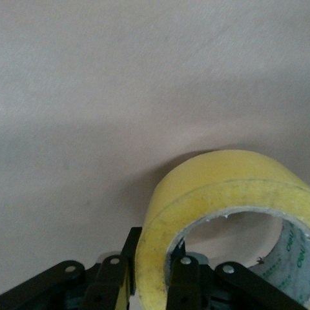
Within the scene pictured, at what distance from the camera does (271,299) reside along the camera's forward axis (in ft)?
0.288

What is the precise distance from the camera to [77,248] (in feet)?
0.622

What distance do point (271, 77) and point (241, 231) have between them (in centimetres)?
11.6

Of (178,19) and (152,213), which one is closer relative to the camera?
(152,213)

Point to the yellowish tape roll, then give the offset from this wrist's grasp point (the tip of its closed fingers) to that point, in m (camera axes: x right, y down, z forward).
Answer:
[247, 206], offset (0.040, -0.041, -0.055)

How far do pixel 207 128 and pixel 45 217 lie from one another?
131 mm

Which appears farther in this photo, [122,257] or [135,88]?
[135,88]

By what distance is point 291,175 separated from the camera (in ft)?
0.407

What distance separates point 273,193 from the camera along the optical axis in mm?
105

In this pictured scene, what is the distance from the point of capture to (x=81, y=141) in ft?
0.558

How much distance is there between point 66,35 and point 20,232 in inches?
5.45

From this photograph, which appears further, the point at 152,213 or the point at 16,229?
the point at 16,229

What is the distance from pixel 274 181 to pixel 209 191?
0.094 ft

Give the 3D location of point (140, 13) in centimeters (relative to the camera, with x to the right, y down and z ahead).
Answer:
(-0.9, -8.6, 15.3)

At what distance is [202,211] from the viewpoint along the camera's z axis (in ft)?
0.367

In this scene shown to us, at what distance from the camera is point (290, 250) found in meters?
0.152

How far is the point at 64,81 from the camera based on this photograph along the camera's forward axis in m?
0.161

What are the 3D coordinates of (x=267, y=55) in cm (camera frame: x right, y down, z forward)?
(7.5, -6.6, 16.1)
